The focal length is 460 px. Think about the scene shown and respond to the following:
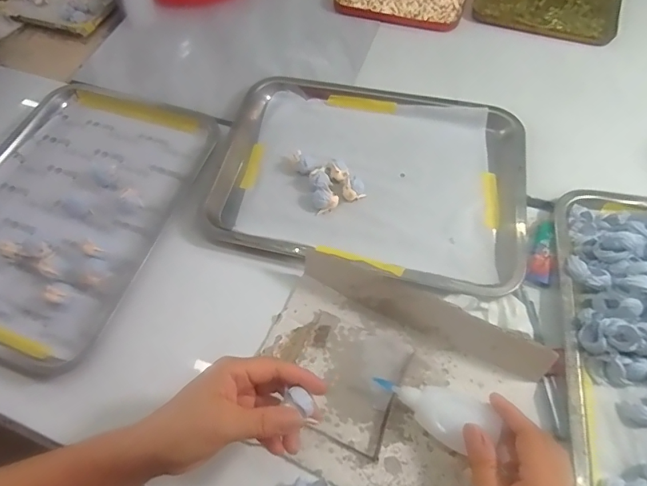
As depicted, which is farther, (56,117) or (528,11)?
(528,11)

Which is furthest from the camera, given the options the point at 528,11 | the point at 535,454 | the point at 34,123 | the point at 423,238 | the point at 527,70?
the point at 528,11

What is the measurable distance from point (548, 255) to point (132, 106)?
553 millimetres

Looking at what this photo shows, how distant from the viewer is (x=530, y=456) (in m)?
0.362

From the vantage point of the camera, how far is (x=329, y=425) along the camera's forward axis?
0.419 metres

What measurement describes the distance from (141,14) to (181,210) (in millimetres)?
392

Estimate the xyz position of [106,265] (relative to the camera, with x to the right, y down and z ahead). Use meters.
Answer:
(-0.239, 0.025, 0.488)

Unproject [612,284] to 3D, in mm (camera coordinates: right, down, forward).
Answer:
(269, 37, 461)

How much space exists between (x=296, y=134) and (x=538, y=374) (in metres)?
0.370

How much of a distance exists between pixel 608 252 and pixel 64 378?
0.545 metres

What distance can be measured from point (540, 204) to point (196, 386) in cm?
42.7

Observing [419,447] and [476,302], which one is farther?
[476,302]

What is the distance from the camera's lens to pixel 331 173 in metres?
0.542

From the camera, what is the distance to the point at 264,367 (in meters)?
0.357

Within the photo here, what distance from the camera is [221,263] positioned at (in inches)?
19.43

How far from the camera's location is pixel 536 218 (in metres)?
0.527

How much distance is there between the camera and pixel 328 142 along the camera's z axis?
0.576 meters

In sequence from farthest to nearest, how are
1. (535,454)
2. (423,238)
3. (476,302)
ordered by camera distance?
1. (423,238)
2. (476,302)
3. (535,454)

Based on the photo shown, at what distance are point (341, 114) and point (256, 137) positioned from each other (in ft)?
0.380

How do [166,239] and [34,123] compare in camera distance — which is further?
[34,123]

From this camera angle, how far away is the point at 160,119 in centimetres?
59.9

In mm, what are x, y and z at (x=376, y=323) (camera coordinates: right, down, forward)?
(50, 78, 469)

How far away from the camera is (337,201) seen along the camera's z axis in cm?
52.0
